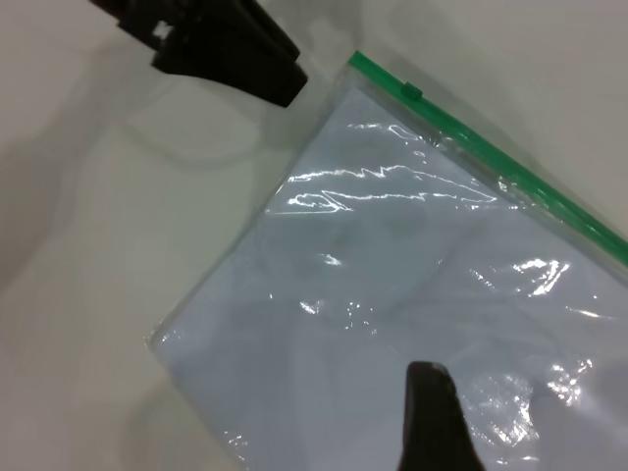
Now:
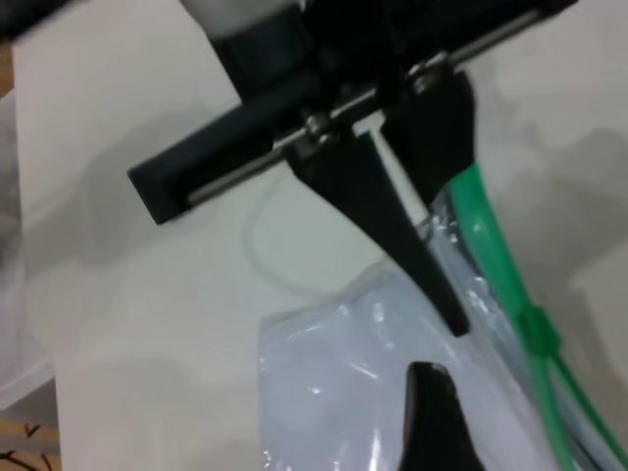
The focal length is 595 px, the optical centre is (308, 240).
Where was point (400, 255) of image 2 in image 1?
moved
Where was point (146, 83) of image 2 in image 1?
out of view
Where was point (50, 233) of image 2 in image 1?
out of view
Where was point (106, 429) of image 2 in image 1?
out of view
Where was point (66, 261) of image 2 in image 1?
out of view
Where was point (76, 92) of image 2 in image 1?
out of view
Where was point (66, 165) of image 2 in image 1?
out of view
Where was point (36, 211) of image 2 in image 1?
out of view
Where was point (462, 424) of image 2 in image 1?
on the gripper
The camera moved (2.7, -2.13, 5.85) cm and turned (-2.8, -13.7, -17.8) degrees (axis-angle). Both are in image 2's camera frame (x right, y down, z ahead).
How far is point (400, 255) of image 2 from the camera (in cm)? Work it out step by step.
In image 1: it moved, so can't triangulate
Depth ≈ 16.4 cm
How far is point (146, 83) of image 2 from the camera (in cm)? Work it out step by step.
In image 1: out of view, so can't triangulate
Depth ≈ 49.2 cm
